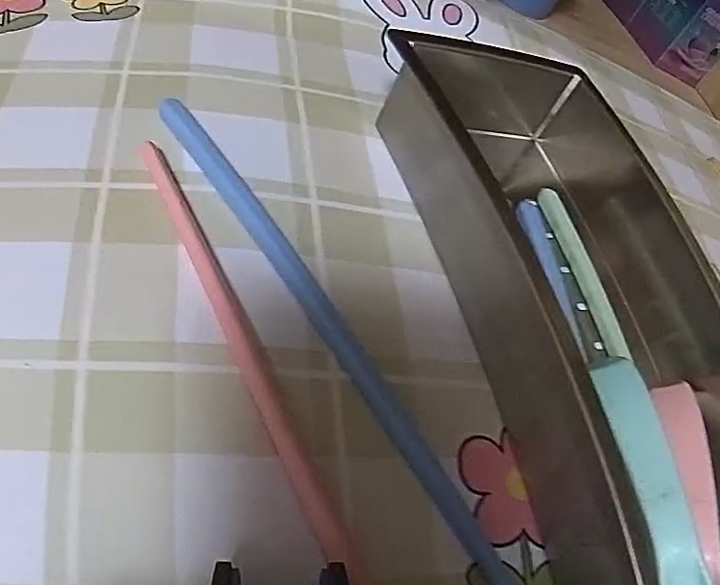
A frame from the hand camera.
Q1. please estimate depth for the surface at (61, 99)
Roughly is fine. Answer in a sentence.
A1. The distance between the lens and the surface at (61, 99) is 18 centimeters.

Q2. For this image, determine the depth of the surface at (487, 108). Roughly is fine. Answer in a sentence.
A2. As far as I can tell, the surface at (487, 108) is 24 centimeters from the camera.

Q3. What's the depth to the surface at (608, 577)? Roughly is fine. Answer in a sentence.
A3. From the lens, the surface at (608, 577) is about 12 centimeters away.

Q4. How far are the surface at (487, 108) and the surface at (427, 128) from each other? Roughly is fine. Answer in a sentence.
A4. The surface at (487, 108) and the surface at (427, 128) are 6 centimeters apart.

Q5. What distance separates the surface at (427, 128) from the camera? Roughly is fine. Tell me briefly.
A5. The surface at (427, 128) is at a depth of 19 centimeters.

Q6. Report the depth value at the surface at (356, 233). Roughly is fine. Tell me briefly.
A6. The depth of the surface at (356, 233) is 19 centimeters.

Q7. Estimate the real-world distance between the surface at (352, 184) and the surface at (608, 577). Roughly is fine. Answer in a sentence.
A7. Between the surface at (352, 184) and the surface at (608, 577), the distance is 14 centimeters.

